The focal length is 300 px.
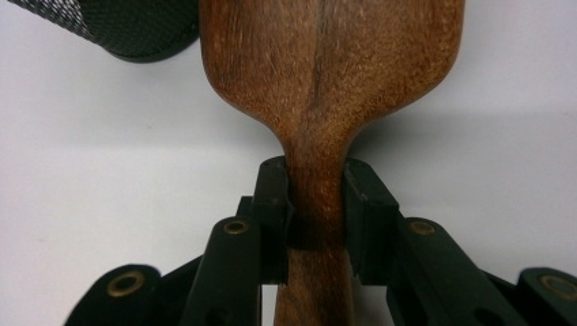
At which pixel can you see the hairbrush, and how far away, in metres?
(327,67), 0.070 metres

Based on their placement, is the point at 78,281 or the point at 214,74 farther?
the point at 78,281

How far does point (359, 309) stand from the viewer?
0.100 m

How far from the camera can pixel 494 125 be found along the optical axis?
10.4 centimetres

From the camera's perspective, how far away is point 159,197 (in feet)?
0.460

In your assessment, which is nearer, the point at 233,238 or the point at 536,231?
the point at 233,238

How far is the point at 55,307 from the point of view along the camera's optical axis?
155mm

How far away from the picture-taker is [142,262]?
141 mm

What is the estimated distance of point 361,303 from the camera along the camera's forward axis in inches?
3.92

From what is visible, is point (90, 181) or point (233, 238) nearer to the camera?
point (233, 238)

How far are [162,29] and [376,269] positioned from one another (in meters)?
0.126

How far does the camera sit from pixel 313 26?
69 millimetres

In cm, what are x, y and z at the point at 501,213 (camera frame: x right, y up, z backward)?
(7.5, -1.8, -10.3)

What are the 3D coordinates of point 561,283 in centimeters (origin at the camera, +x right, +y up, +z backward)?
(4.9, -2.2, -5.3)

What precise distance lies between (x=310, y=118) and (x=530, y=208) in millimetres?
86

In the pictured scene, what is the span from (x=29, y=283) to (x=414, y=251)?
20.1cm

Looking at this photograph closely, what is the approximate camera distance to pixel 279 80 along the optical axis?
0.074 metres

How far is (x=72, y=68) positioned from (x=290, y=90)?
0.147m
